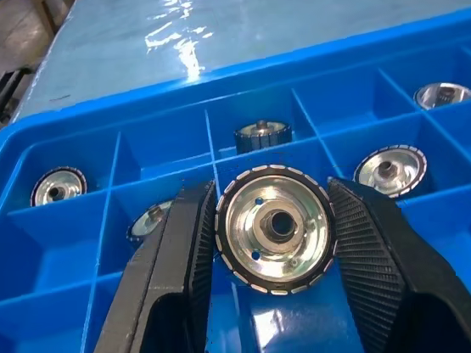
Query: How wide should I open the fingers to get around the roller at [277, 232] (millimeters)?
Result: Probably around 33mm.
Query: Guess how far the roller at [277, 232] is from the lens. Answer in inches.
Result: Its depth is about 4in.
